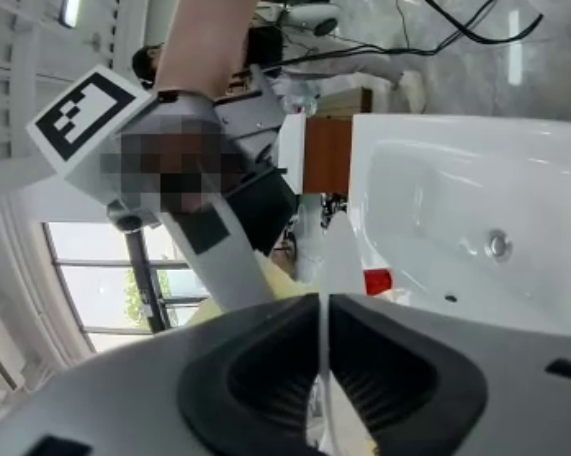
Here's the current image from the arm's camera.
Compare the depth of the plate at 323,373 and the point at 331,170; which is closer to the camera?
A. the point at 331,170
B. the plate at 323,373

B

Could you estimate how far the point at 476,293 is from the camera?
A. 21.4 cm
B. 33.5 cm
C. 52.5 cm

B

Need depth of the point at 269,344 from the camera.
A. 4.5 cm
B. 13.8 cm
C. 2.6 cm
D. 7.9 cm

D

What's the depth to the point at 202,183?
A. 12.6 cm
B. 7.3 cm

A

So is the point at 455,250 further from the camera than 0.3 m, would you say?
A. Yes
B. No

A

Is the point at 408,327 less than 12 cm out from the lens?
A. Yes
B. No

A

